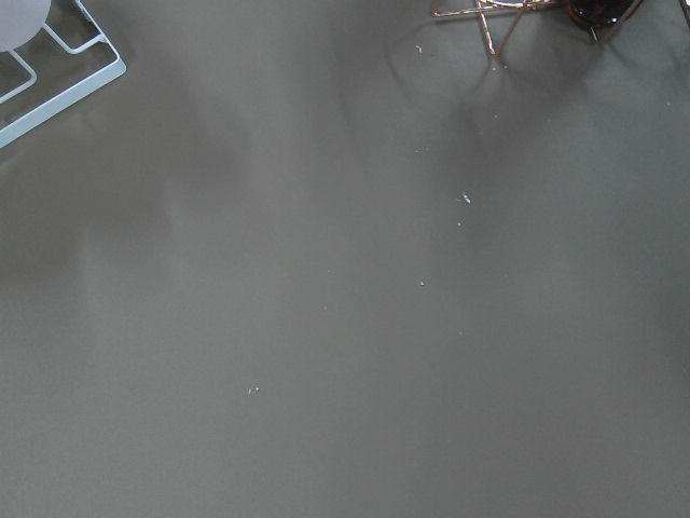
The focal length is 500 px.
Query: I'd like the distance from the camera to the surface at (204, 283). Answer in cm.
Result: 34.3 centimetres
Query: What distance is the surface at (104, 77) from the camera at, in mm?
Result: 369 millimetres
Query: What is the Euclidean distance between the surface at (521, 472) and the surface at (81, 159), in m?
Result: 0.370 metres
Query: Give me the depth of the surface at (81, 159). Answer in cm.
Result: 35.9 centimetres
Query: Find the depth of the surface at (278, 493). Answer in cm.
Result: 31.5 centimetres
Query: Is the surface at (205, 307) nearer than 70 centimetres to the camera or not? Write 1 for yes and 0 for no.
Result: 1
